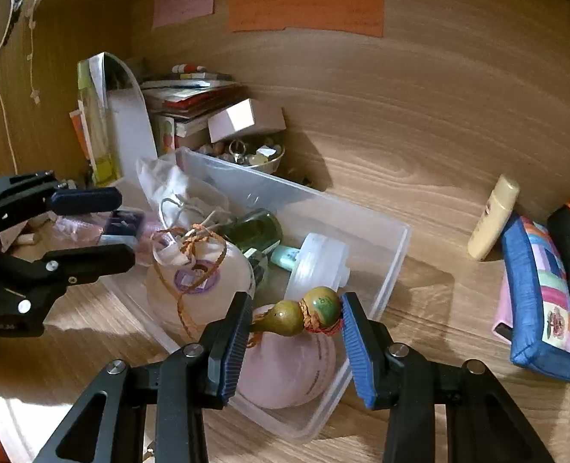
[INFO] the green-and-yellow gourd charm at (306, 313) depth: 4.3 inches
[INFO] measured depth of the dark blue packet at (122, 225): 6.0 inches
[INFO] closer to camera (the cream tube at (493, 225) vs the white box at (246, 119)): the cream tube
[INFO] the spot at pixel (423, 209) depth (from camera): 12.0 inches
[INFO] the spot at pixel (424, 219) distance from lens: 12.1 inches
